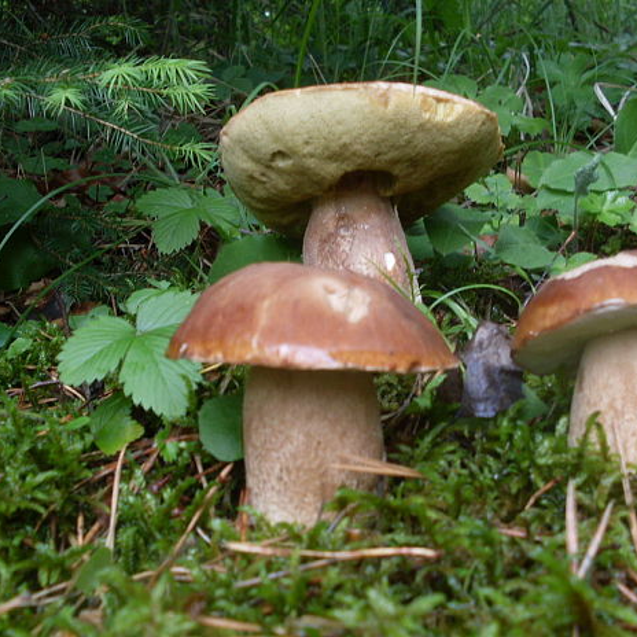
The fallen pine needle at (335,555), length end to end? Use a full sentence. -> Physically, the fallen pine needle at (335,555) is about 7.2 cm in length.
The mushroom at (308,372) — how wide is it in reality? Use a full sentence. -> A grasp on the mushroom at (308,372) requires a jaw opening of about 10.0 cm.
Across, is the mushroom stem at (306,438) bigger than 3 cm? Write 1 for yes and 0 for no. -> 1
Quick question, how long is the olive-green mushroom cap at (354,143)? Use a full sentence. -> The longest measurement of the olive-green mushroom cap at (354,143) is around 13.0 cm.
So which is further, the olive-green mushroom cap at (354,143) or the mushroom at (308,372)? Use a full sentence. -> Depth comparison of the olive-green mushroom cap at (354,143) and the mushroom at (308,372): the farther is the olive-green mushroom cap.
